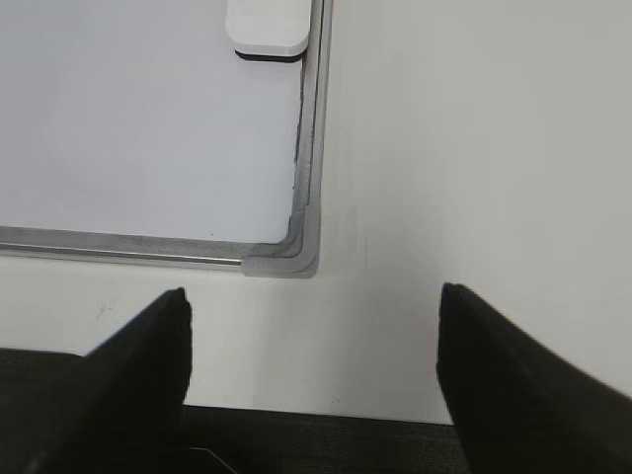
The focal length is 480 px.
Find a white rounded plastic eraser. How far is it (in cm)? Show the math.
Pixel: (262, 27)
Edge pixels: (226, 28), (309, 28)
Apparent span = 309 - 226 = 83 px
Real span: about 6.0 cm
Depth = focal length * real span / apparent span = 480 * 6.0 / 83 = 34.7 cm
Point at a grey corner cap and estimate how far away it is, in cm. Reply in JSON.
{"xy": [299, 266], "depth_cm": 29.9}
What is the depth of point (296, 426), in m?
0.28
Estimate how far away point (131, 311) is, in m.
0.30
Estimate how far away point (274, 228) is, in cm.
31.4
